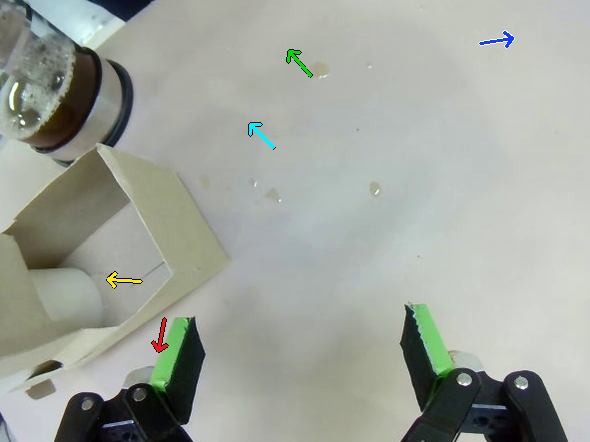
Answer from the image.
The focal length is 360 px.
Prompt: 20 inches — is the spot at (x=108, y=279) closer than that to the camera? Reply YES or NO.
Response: YES

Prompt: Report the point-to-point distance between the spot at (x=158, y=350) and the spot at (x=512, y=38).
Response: 14.9 inches

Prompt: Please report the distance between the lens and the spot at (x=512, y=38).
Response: 9.2 inches

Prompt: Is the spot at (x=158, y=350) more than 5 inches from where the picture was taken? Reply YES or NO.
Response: YES

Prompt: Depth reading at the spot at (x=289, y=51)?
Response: 10.1 inches

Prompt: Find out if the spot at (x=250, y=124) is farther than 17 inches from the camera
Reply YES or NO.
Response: NO

